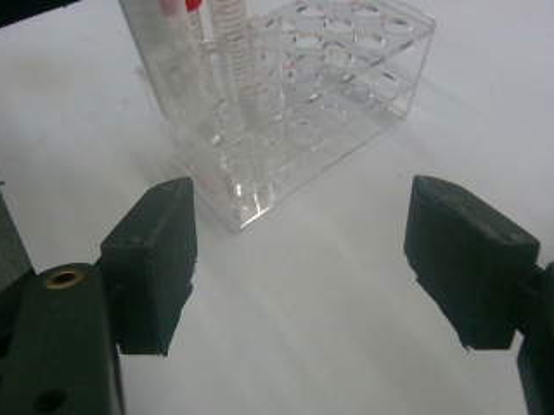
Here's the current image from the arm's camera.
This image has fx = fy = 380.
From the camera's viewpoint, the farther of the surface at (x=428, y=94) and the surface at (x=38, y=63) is the surface at (x=38, y=63).
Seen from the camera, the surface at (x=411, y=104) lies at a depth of twenty-six centimetres.
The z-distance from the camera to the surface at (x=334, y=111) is twenty-four centimetres.
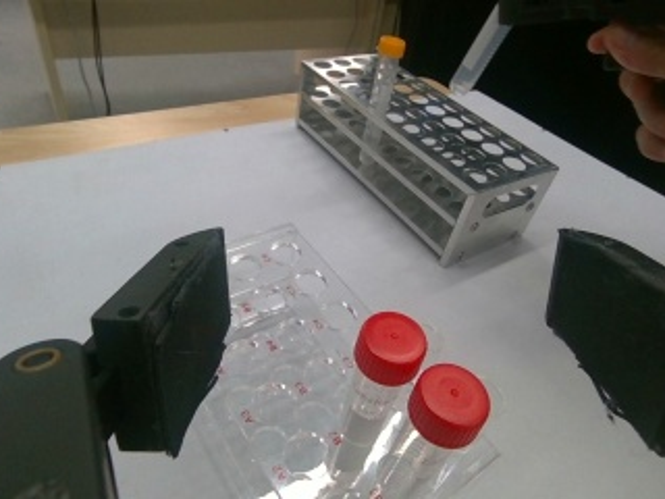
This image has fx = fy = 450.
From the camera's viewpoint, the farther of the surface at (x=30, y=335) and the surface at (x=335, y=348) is the surface at (x=30, y=335).
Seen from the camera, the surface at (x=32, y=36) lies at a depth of two hundred thirty-one centimetres.
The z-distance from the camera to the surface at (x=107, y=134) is forty-seven centimetres.
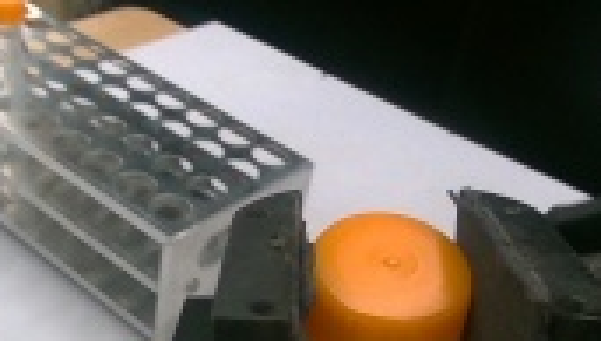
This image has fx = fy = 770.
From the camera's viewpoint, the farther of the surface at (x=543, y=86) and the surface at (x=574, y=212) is the surface at (x=543, y=86).
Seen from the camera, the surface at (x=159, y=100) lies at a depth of forty-three centimetres.
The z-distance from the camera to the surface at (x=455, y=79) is one hundred twenty-five centimetres.
